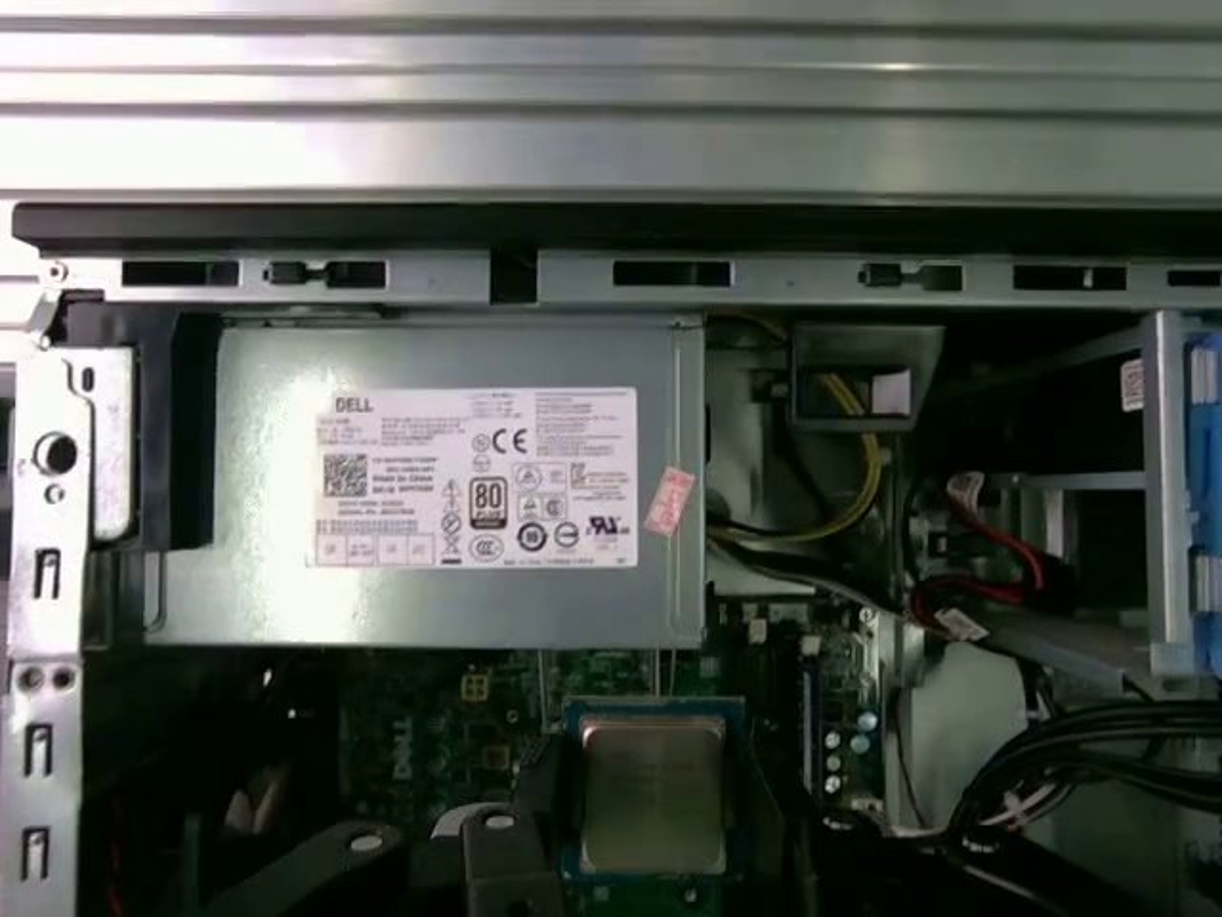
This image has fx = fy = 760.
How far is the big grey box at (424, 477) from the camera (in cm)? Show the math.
True size ≈ 7.8 cm
Edges: (424, 319), (424, 644)
Size in pixels = 644 − 319 = 325 px
Depth = focal length × true size / size in pixels = 760 × 7.8 / 325 = 18.2 cm
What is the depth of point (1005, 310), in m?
0.177
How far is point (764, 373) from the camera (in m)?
0.336
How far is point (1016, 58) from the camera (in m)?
0.169
